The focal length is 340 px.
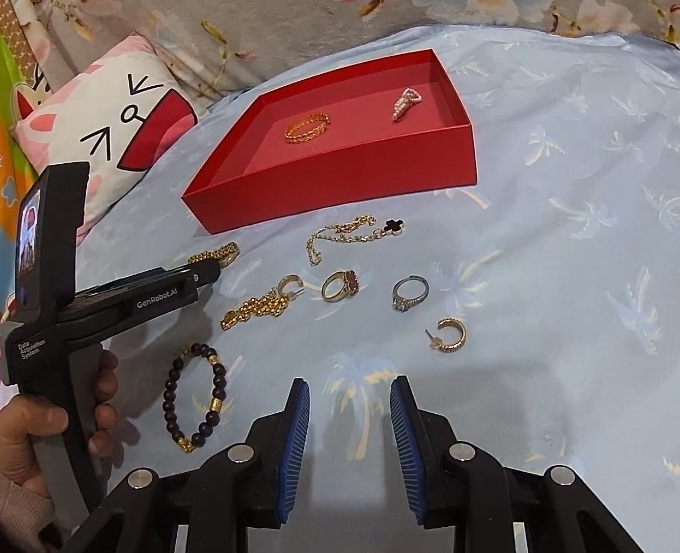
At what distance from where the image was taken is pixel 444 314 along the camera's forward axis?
0.17 metres

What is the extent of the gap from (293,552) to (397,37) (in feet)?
2.07

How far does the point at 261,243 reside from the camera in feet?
0.87

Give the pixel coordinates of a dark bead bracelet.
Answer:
[194,396]

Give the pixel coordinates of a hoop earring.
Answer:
(449, 334)

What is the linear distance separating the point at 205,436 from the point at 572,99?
434 mm

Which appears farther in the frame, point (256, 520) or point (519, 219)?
point (519, 219)

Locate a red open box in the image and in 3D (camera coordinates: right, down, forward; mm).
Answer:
[326, 184], at (-10, -69, 249)

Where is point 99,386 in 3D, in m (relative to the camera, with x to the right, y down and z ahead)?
(-0.148, 0.063, 0.160)

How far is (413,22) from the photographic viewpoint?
1.437 ft

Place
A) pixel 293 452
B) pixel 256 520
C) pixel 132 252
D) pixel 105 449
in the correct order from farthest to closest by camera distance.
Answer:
1. pixel 132 252
2. pixel 105 449
3. pixel 293 452
4. pixel 256 520

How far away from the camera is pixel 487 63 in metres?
0.34

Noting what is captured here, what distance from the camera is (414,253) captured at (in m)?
0.21

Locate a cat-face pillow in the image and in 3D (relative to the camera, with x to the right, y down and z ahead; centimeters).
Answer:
[112, 134], at (-41.8, -27.1, 48.0)

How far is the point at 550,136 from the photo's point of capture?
23.9 cm

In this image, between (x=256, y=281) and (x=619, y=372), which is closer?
(x=619, y=372)

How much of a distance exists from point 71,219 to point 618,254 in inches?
12.26

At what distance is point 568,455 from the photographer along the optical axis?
0.10 m

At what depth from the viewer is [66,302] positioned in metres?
0.13

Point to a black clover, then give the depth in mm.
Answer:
(352, 235), 238 mm

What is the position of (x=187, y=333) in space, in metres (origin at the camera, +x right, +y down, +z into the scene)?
(-0.114, 0.041, 0.231)

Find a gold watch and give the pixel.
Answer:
(214, 255)

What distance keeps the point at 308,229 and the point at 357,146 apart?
7.4 centimetres
